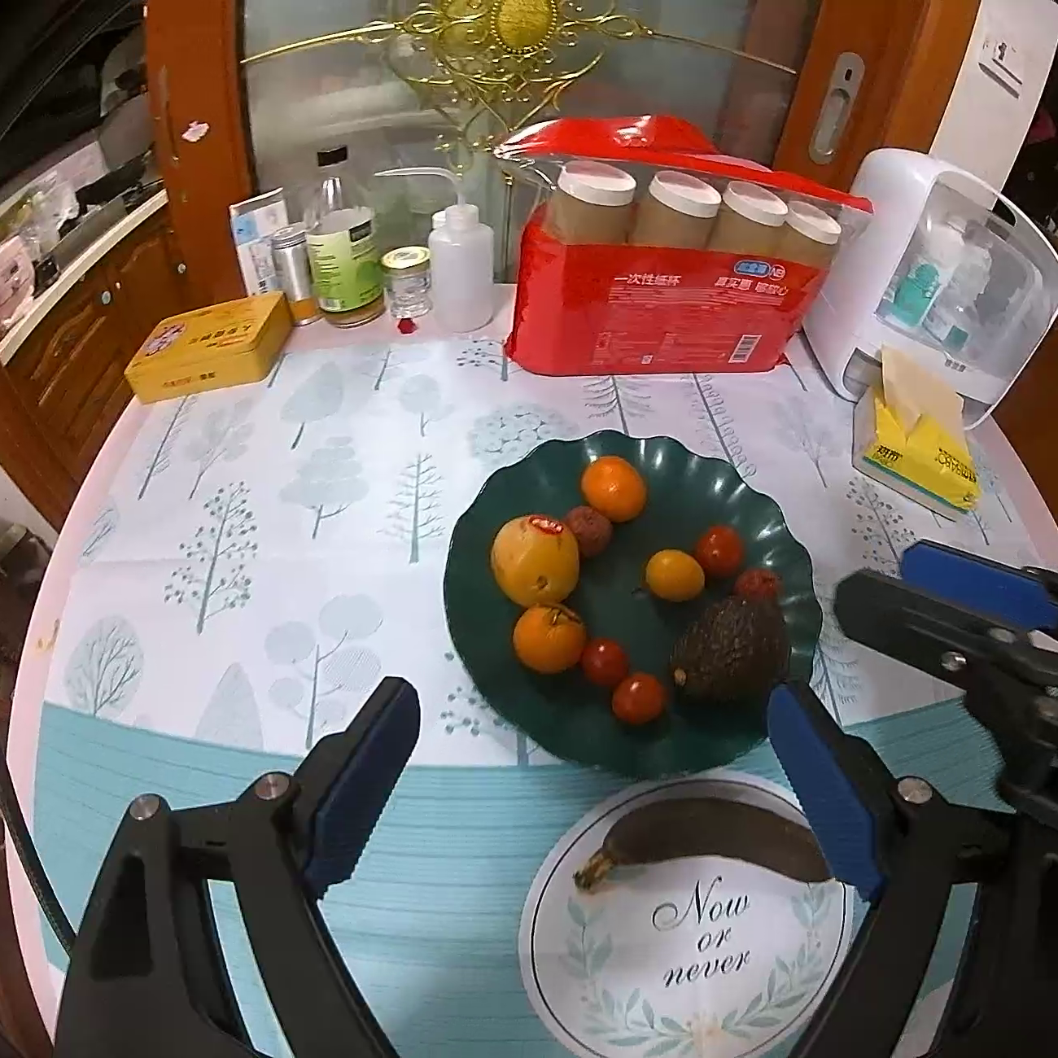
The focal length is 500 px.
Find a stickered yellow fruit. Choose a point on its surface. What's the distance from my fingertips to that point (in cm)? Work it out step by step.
Where the fingertips would meet: at (587, 682), depth ≈ 13.1 cm
Stickered yellow fruit: at (534, 548), depth ≈ 27.4 cm
Forward = object depth - fingertip depth = 27.4 - 13.1 = 14.3 cm
Right of the fingertips ≈ -2.9 cm
Down from the fingertips ≈ -3.6 cm
Total distance = √(forward² + right² + down²) = √(14.3² + (-2.9)² + (-3.6)²) = 15.0 cm
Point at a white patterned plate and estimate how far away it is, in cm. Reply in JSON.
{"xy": [710, 956], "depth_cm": 20.9}
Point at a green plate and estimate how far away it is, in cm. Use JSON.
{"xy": [561, 710], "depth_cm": 26.9}
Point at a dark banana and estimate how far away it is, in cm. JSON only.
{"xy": [683, 828], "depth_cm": 22.6}
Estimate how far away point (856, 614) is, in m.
0.114
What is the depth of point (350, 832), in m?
0.075
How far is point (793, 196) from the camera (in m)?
0.317
